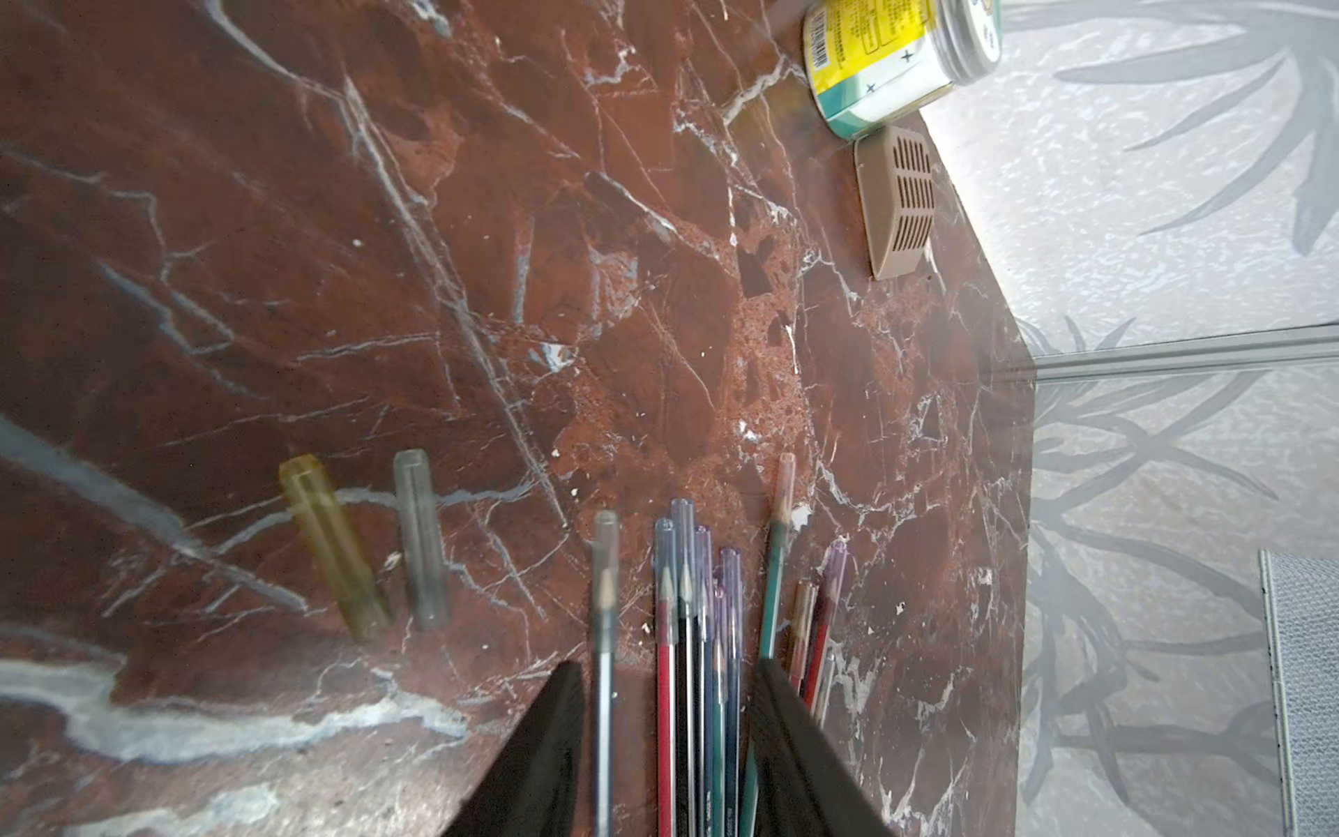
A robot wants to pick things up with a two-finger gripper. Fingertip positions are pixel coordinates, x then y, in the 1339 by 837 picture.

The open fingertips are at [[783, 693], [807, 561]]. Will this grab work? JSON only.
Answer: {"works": true}

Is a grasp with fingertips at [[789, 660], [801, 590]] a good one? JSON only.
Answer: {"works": false, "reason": "too_narrow"}

